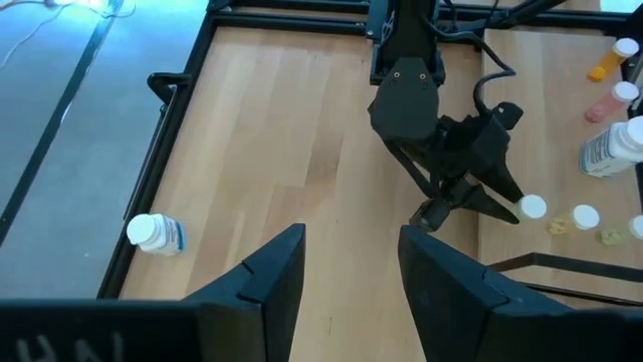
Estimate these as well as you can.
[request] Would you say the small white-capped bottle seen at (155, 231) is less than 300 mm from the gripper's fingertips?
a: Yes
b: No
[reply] b
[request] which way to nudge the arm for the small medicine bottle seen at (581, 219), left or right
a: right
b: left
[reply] a
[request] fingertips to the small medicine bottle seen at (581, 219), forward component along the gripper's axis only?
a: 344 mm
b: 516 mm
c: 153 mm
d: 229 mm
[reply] d
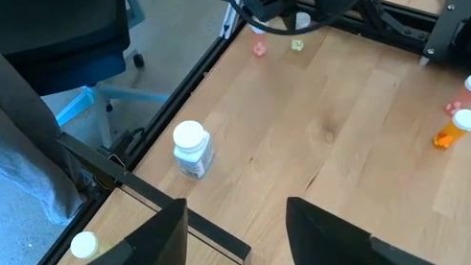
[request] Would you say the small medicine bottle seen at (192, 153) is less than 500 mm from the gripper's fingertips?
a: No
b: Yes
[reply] b
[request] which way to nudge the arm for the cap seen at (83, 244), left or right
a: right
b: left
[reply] b
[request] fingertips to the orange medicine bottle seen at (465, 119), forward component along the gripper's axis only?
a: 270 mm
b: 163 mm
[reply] a
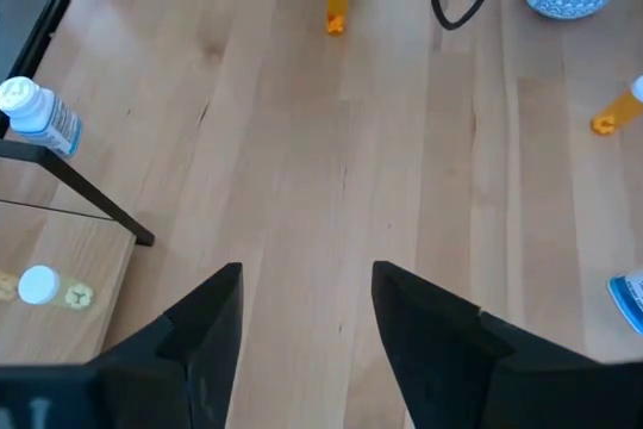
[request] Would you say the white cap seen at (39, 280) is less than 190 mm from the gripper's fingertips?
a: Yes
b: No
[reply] b
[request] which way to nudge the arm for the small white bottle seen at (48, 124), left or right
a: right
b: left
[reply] b
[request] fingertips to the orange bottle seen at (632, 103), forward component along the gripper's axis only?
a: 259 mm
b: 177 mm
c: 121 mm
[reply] a
